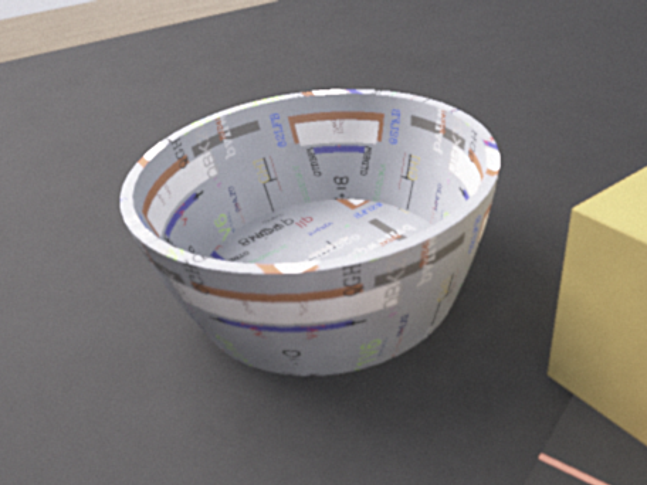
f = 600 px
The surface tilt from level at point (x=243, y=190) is 74°.
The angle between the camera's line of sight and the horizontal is 34°.
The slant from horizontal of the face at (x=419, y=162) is 76°.
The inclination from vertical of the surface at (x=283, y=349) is 16°.
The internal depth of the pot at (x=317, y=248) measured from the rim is 5.3 cm.
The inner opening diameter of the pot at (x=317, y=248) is 13.8 cm.
